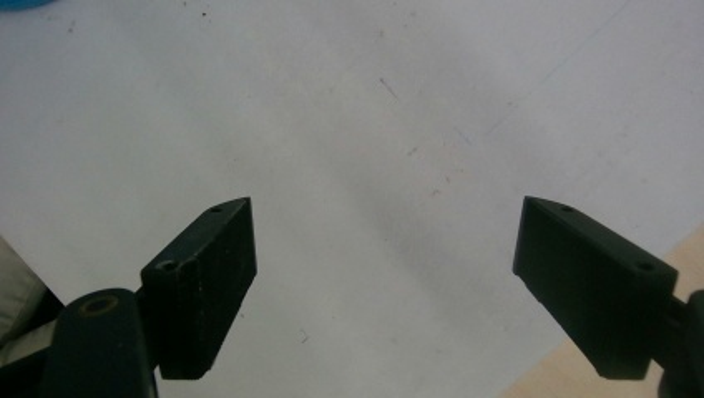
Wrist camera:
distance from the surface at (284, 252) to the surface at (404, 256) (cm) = 7.1
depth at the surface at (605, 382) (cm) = 22.5
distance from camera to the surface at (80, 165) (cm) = 22.1
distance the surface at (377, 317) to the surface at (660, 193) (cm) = 17.8
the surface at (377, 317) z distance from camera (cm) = 21.5
